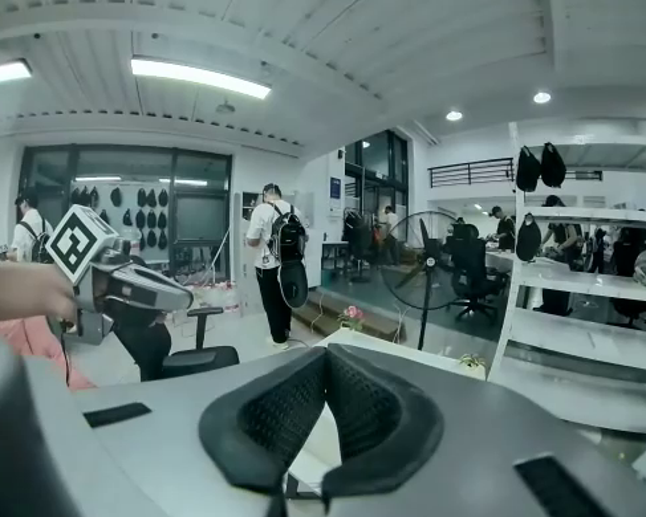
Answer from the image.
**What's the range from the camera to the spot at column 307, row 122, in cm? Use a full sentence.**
Relative to the camera, the spot at column 307, row 122 sits at a depth of 242.8 cm.

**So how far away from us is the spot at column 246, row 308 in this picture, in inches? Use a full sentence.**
In this image, the depth of the spot at column 246, row 308 is roughly 107.0 in.

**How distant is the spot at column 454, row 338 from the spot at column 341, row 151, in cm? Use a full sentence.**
Between the spot at column 341, row 151 and the spot at column 454, row 338, the distance is 391.5 cm.

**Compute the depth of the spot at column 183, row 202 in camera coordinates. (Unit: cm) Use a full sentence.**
The z-distance from the camera to the spot at column 183, row 202 is 257.4 cm.

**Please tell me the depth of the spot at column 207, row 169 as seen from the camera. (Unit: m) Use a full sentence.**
Seen from the camera, the spot at column 207, row 169 lies at a depth of 2.705 m.

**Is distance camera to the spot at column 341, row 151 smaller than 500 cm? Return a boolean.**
True

